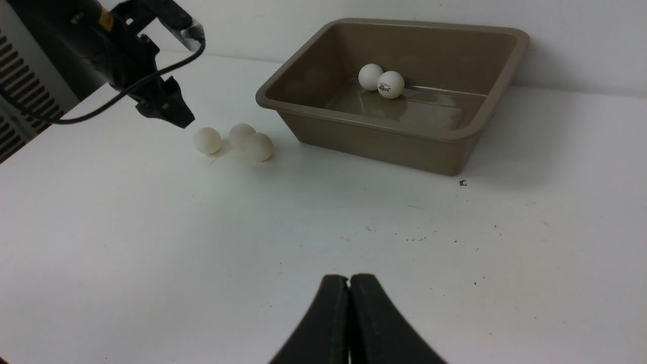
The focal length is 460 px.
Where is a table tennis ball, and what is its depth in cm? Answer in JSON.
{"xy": [371, 71], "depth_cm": 70.1}
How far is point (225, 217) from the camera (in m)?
0.59
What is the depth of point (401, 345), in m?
0.08
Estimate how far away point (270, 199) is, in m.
0.60
